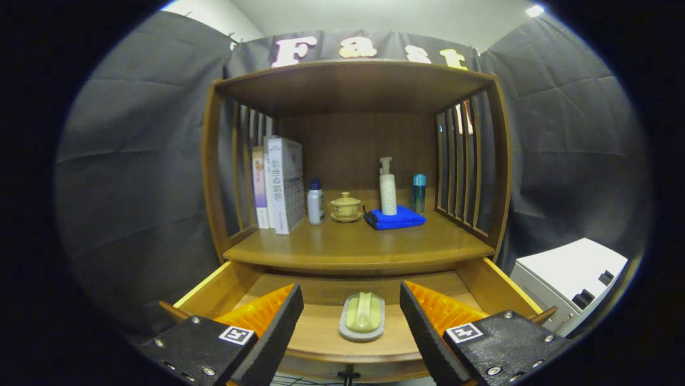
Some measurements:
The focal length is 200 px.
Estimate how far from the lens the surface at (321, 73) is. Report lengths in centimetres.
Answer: approx. 31.2 cm
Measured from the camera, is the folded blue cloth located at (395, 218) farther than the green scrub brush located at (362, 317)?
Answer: yes
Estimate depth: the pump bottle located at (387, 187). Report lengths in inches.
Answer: approx. 21.8 in
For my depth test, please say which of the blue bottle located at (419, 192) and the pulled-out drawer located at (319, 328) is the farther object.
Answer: the blue bottle
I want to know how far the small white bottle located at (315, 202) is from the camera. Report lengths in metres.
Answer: approx. 0.522 m
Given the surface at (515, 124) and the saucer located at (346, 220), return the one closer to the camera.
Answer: the saucer located at (346, 220)
